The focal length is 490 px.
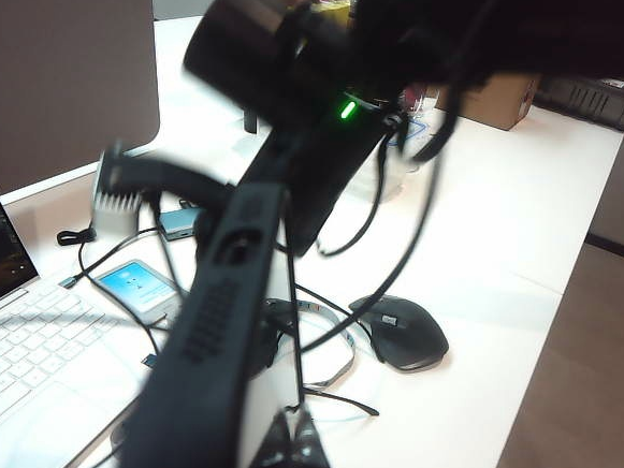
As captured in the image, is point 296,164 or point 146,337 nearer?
point 296,164

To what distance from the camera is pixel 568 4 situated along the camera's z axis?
0.22 meters

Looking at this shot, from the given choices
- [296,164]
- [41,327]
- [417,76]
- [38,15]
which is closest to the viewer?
[417,76]

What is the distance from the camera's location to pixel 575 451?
134.0 centimetres

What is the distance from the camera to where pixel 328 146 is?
272mm

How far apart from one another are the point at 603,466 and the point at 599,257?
1.12m

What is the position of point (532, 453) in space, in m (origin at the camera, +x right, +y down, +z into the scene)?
(0.598, 0.597, 1.318)

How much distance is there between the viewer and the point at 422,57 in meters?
0.24

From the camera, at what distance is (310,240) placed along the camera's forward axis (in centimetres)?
30.9

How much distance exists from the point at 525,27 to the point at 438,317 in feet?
1.44

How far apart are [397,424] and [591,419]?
1259mm

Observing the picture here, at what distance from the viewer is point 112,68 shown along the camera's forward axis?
0.73m

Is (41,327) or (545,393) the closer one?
(41,327)

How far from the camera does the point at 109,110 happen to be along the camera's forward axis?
2.486 ft

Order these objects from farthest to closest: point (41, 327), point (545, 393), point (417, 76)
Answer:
point (545, 393)
point (41, 327)
point (417, 76)

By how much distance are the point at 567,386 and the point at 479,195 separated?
97.0 cm

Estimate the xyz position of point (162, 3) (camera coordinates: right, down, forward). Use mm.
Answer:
(-804, -1242, 2664)

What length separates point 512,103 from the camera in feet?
3.79

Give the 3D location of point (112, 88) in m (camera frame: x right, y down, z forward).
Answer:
(-0.301, -0.219, 0.745)

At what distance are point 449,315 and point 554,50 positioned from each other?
0.44 meters

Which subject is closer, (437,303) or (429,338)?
(429,338)

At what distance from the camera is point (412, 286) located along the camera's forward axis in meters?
0.66

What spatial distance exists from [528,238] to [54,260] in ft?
2.30
